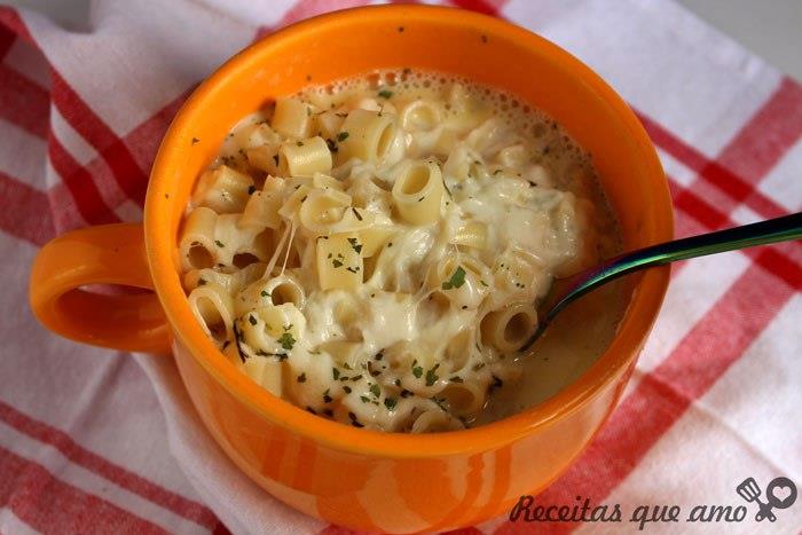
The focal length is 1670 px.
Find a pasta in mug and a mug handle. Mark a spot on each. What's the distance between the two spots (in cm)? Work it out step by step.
Pasta in mug: pixel (395, 249), depth ≈ 37.8 cm
Mug handle: pixel (93, 306), depth ≈ 39.8 cm
Difference in the image plane ≈ 7.4 cm
Depth difference = 39.8 - 37.8 = 2.0 cm
Total distance = √(difference in the image plane² + depth difference²) = √(7.4² + 2.0²) = 7.7 cm
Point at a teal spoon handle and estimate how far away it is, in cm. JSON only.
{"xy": [661, 258], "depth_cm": 35.9}
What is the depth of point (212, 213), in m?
0.39
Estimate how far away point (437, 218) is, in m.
0.38
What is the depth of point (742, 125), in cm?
47.6
